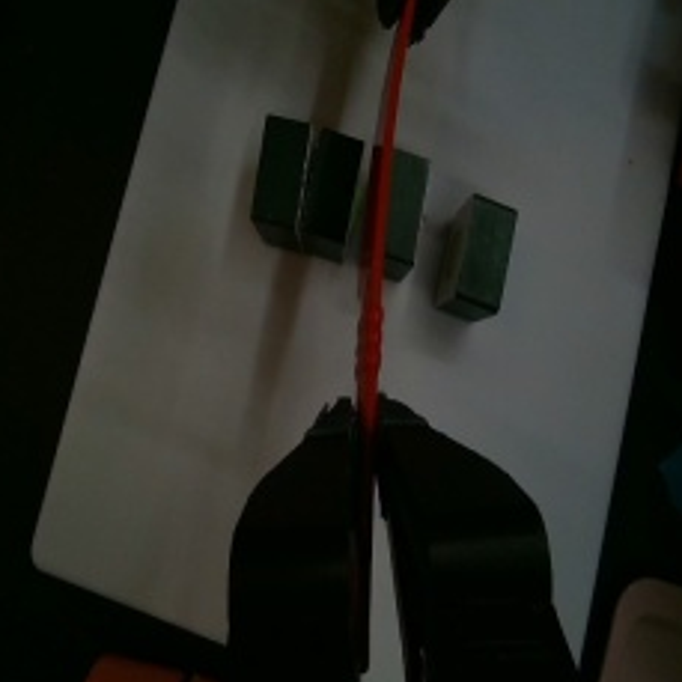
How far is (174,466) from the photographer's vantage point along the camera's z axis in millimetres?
211

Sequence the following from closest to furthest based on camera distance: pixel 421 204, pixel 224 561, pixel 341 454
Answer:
1. pixel 341 454
2. pixel 421 204
3. pixel 224 561

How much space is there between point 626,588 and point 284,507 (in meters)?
0.207

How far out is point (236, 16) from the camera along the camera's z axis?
223mm

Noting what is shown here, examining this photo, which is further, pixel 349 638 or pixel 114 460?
pixel 114 460

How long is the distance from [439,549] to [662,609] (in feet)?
0.679

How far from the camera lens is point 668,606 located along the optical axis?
0.213 m

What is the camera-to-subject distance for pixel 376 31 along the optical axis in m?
0.226

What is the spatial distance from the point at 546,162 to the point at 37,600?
0.920ft

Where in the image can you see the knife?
[379, 218]

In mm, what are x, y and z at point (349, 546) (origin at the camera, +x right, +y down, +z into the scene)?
(1, 24, 74)

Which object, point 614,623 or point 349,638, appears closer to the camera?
point 349,638

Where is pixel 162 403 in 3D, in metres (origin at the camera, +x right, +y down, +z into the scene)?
(-0.081, 0.021, 0.213)

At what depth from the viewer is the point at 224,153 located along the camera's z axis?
22.0 centimetres

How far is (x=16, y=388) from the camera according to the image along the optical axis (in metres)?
0.210

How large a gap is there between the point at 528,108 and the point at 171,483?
0.217 m

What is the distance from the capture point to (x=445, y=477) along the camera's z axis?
3.24 inches

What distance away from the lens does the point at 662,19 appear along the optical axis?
0.761ft
